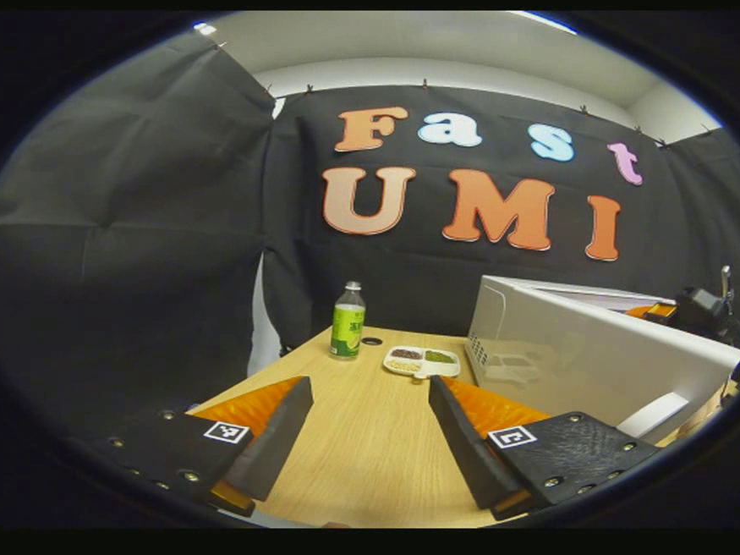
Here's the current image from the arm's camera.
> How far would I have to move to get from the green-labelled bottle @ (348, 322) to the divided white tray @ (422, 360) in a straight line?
It's about 21.1cm.
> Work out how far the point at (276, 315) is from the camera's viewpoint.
108.1cm from the camera.
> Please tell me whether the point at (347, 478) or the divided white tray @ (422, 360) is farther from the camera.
The divided white tray @ (422, 360) is more distant.
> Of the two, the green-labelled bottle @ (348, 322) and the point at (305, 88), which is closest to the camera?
The green-labelled bottle @ (348, 322) is closer to the camera.
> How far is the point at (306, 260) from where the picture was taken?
I'd estimate 103.6cm.
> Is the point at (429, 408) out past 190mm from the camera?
yep
